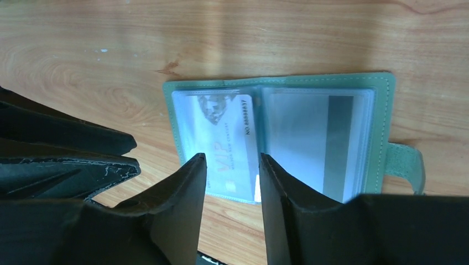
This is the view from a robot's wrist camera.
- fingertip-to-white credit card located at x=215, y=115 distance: 3.7 centimetres
